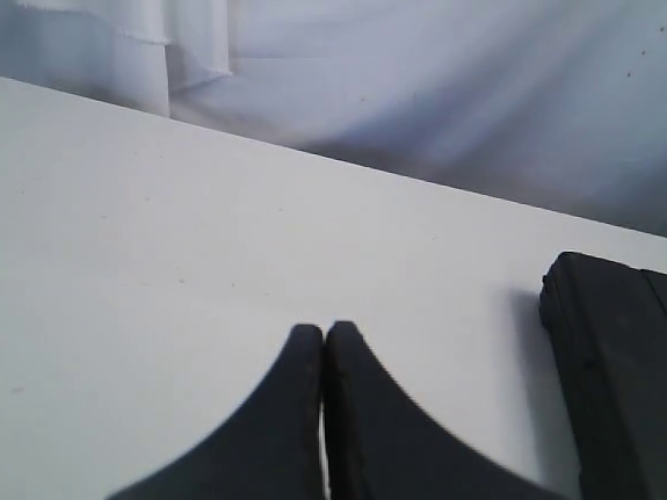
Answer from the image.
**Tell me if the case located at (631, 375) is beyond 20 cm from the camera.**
yes

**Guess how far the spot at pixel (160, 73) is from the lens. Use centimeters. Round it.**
approximately 83 cm

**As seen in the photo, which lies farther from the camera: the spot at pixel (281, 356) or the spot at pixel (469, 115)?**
the spot at pixel (469, 115)

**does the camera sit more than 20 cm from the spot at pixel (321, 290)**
yes

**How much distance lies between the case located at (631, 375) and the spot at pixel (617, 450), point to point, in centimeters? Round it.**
approximately 6 cm

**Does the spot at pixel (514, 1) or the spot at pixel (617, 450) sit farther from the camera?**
the spot at pixel (514, 1)

